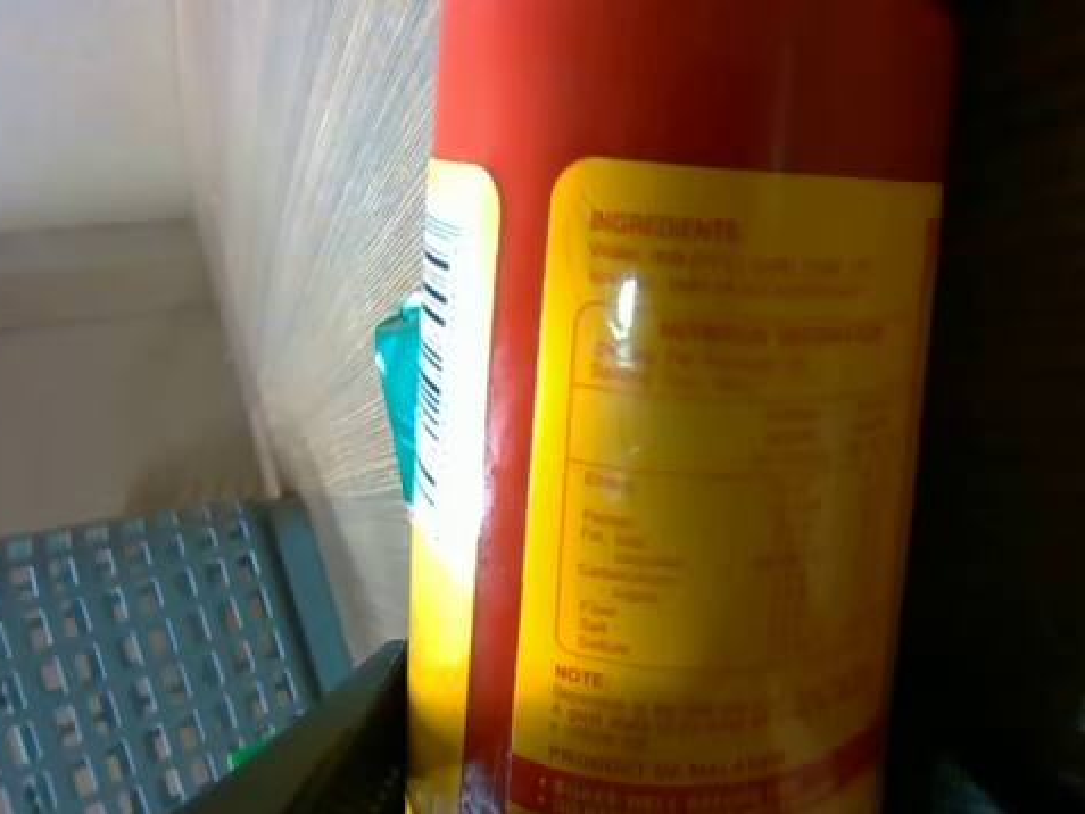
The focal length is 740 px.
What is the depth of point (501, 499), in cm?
6.7
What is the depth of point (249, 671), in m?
0.58
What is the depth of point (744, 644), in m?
0.07
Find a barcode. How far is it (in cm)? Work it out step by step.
Location: (442, 235)
Edge pixels: (428, 501), (443, 222)
Span in pixels = √((443 − 428)² + (501 − 222)²) = 279 px
Real span ≈ 2.8 cm
Distance = focal length × real span ÷ span in pixels = 740 × 2.8 ÷ 279 = 7.4 cm
